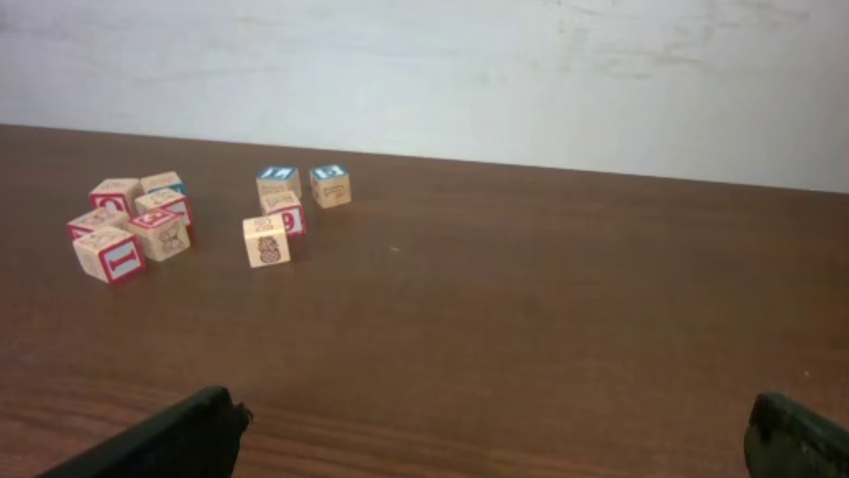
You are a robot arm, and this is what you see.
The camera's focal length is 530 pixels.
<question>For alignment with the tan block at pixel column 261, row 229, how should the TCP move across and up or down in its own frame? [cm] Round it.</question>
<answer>left by 18 cm and down by 11 cm</answer>
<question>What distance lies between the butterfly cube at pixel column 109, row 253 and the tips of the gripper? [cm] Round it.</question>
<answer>41 cm</answer>
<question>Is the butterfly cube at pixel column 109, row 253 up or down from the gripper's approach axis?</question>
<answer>down</answer>
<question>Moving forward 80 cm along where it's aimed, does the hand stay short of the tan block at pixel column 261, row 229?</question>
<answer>no</answer>
